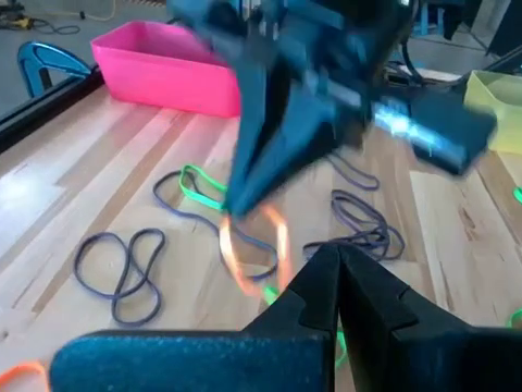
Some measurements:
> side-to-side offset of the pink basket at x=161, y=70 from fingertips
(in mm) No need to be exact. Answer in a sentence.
The arm's lateral step to align the jaws with the pink basket is 185 mm to the left.
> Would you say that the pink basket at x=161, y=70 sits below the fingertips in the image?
No.
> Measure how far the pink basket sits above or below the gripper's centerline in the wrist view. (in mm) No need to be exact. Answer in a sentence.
The vertical component of the pink basket's offset from the gripper axis, in the wrist image, is 57 mm up.
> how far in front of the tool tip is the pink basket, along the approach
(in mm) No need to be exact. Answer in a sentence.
Along the gripper's pointing direction, the pink basket lies ahead of the fingertips by 344 mm.
